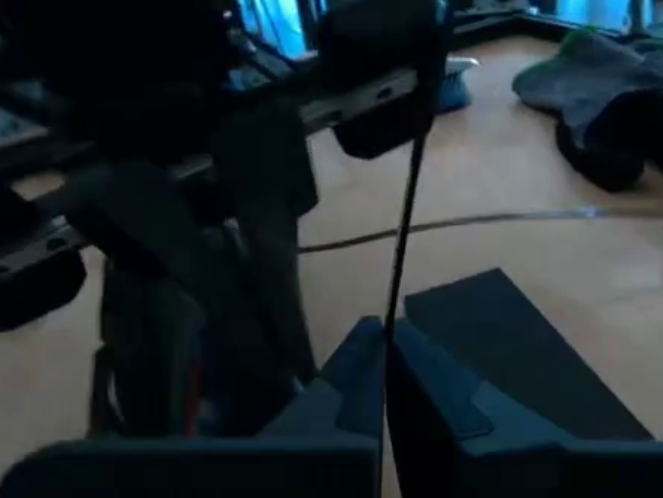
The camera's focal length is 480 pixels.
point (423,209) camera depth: 0.34 metres
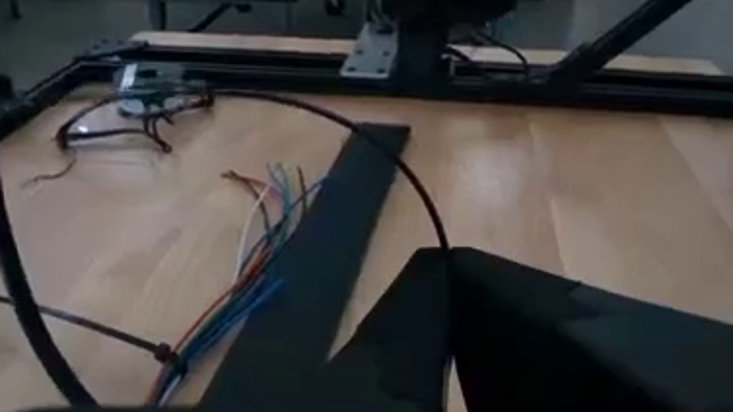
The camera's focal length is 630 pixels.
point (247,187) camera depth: 0.49 metres
